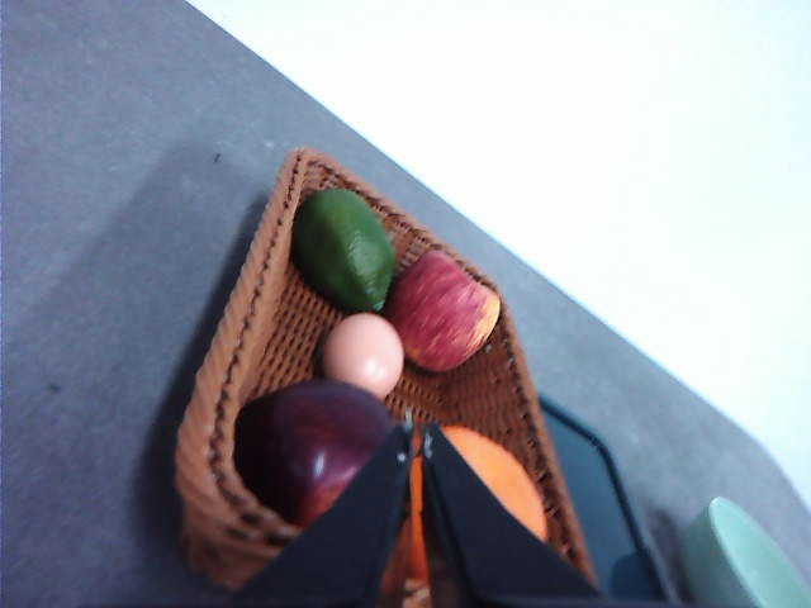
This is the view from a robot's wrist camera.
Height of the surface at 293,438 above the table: 62 mm
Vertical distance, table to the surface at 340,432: 70 mm
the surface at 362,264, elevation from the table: 51 mm
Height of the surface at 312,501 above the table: 56 mm
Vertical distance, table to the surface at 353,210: 66 mm
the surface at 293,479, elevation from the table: 57 mm
